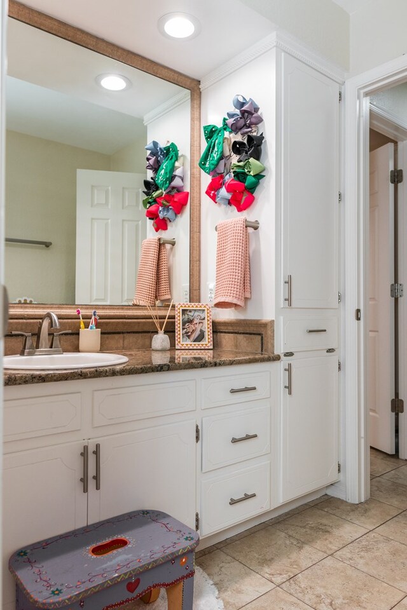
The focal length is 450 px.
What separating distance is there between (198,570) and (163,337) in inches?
39.8

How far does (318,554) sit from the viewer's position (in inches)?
74.5

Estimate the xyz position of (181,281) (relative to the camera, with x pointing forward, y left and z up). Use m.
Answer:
(2.55, 0.12, 0.13)

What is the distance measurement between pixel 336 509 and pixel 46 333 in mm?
1684

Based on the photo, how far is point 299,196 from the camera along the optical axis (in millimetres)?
2266

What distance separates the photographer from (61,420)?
4.66 feet

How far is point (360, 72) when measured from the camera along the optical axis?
2447 mm

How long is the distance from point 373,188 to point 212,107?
1.46 meters

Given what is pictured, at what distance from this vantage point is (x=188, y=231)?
2582 mm

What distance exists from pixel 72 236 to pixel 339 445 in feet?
5.80

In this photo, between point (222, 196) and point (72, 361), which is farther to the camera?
point (222, 196)

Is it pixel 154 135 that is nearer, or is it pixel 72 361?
pixel 72 361

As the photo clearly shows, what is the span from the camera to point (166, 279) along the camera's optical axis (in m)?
2.47

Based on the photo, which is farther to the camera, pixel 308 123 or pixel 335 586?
pixel 308 123

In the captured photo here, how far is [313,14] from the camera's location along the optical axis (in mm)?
2342

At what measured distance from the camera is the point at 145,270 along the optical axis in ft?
7.73

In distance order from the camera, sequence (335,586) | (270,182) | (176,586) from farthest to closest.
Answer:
(270,182)
(335,586)
(176,586)

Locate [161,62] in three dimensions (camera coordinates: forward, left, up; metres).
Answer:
(2.45, 0.22, 1.31)

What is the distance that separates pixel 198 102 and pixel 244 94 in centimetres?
37

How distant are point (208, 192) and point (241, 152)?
12.0 inches

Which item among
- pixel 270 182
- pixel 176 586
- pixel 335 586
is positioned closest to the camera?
pixel 176 586

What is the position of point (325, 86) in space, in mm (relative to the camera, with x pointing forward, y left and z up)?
(2400, -643, 1154)

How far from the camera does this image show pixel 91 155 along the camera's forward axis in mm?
2191
